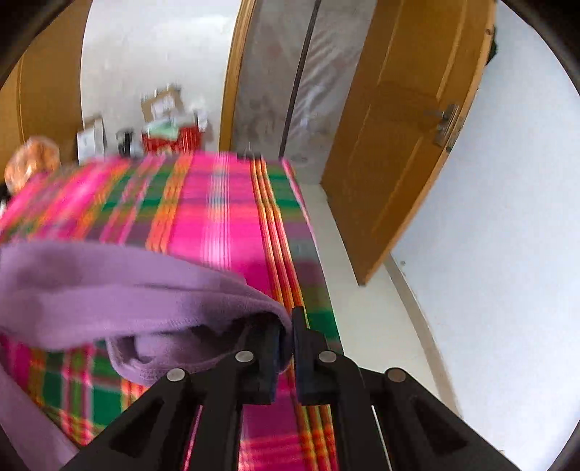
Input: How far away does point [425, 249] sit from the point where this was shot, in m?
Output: approx. 1.032 m
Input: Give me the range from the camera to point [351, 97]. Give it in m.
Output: approx. 1.232 m
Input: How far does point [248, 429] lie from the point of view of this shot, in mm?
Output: approx. 133 mm
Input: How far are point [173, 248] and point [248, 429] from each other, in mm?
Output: approx. 206 mm
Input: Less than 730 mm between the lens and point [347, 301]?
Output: no
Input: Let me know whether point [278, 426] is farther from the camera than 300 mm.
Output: no
